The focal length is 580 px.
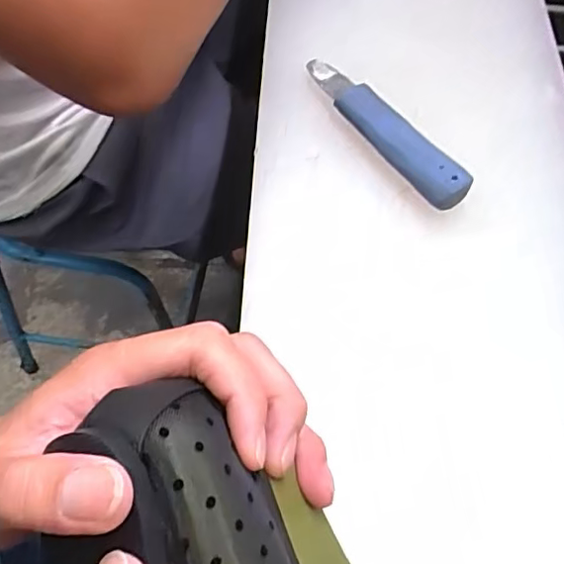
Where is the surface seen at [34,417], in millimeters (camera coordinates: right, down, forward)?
(-95, 52, 223)

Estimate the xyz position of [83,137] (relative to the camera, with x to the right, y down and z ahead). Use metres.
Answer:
(-0.185, -0.136, 0.545)

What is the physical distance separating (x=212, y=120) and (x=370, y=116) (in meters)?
0.257

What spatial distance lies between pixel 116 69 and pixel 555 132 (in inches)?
15.11

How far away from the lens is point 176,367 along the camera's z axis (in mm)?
227

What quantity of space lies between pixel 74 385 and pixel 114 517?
0.069m

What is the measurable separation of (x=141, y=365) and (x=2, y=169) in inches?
15.24

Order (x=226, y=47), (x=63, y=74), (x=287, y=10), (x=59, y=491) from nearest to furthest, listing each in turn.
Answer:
(x=59, y=491) < (x=63, y=74) < (x=287, y=10) < (x=226, y=47)

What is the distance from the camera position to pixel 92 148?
0.563m

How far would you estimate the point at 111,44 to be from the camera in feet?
1.100

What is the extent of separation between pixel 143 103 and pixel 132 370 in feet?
0.706

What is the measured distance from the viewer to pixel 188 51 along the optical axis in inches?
14.39

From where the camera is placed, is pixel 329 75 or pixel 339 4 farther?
pixel 339 4

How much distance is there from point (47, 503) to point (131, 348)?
71 millimetres

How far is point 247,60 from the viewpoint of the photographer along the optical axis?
0.777 metres

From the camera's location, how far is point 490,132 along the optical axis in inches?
21.06

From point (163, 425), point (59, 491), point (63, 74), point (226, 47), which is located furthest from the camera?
point (226, 47)

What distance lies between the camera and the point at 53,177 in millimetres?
559

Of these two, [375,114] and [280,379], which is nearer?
[280,379]

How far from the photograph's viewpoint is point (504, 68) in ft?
1.696

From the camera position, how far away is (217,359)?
0.736 ft

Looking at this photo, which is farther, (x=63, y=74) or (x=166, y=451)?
(x=63, y=74)

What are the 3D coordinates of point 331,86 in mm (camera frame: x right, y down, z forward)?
(37, -146, 436)
